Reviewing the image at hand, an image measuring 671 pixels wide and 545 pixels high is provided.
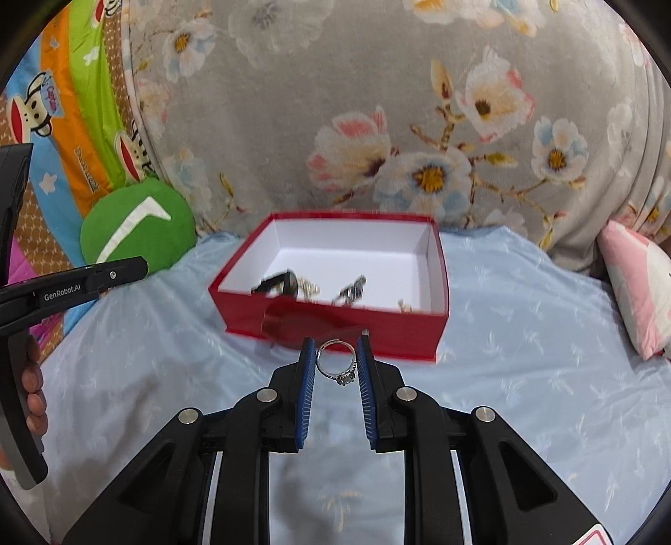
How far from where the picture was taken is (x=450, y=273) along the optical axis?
1.536 feet

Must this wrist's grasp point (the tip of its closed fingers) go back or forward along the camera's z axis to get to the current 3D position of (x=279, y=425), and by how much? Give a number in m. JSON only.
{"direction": "back", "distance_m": 0.062}

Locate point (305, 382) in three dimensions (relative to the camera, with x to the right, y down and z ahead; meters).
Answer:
(-0.011, 0.036, 0.087)

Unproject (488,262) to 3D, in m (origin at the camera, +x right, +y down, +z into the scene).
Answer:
(0.307, -0.039, 0.466)

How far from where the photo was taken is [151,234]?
1.821ft

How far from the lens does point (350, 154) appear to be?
481mm

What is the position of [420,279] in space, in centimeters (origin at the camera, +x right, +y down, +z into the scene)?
(14.8, -0.3, 44.7)

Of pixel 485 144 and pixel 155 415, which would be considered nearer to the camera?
pixel 155 415

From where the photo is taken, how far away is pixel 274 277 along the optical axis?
450 millimetres

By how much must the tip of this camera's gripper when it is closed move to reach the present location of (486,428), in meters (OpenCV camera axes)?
(0.040, 0.004, -0.074)

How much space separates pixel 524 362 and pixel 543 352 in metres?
0.052

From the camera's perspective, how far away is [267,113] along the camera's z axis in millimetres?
436

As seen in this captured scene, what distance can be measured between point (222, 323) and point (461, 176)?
1.781ft

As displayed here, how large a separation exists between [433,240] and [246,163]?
43.5cm

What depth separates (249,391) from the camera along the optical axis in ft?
0.976

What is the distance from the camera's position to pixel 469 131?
0.394 meters

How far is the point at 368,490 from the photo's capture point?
191mm

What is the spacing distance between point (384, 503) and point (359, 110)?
57.9 cm

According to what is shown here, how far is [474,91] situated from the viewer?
0.334 meters

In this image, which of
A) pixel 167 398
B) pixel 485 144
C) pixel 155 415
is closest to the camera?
pixel 155 415

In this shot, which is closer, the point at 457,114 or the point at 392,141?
the point at 457,114

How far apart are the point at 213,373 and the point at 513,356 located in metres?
0.436

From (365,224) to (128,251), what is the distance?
0.599 m

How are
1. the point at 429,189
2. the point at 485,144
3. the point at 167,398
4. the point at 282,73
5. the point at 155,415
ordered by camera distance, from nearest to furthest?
1. the point at 155,415
2. the point at 167,398
3. the point at 282,73
4. the point at 485,144
5. the point at 429,189

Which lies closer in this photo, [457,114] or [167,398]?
[167,398]

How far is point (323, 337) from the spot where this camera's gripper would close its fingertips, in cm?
18.5

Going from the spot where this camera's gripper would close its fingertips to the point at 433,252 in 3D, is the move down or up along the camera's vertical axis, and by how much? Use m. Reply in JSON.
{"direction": "up", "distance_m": 0.086}
